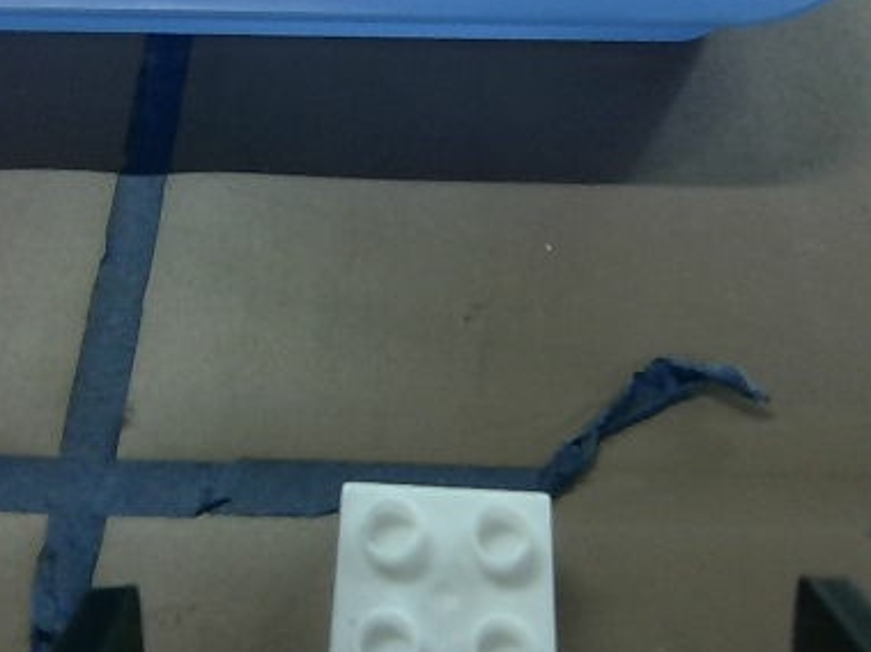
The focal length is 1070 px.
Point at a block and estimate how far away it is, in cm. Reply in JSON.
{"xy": [442, 643], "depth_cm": 15.1}
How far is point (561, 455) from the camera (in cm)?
18.3
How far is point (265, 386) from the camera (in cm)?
19.3
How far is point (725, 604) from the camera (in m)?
0.172
